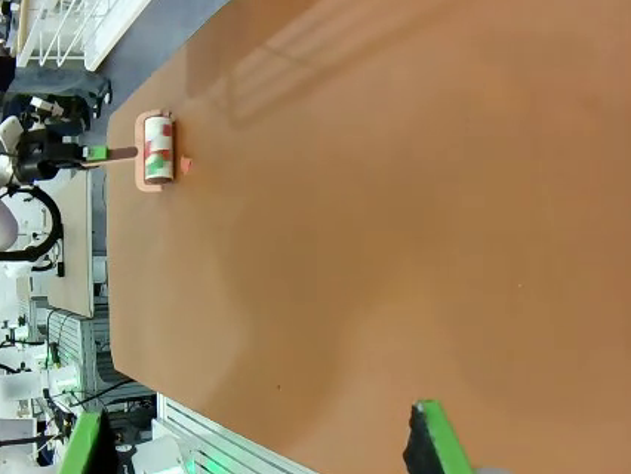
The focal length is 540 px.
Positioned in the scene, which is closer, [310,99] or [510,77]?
[510,77]

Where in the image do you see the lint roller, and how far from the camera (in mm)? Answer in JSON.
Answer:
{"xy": [154, 150], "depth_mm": 879}

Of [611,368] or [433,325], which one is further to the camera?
[433,325]

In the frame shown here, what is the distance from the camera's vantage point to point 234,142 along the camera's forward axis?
29.97 inches

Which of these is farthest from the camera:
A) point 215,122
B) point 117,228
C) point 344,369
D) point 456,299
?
point 117,228

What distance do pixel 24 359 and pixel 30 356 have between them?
40 millimetres

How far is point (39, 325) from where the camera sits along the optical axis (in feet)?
8.050

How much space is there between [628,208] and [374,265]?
0.826ft

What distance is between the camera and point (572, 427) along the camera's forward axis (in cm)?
31.7

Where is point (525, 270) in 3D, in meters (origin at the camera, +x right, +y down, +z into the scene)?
(0.150, 0.021, 0.364)

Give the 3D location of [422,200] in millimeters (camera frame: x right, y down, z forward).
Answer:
(92, -32, 451)

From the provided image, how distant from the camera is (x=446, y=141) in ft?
1.414

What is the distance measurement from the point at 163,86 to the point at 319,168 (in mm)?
611

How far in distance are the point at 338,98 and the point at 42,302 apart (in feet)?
7.872

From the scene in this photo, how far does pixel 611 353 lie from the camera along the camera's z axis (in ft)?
0.988

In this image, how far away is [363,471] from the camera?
0.490 meters

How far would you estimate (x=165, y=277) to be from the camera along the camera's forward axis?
3.222ft

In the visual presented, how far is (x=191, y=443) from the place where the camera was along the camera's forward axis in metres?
1.043
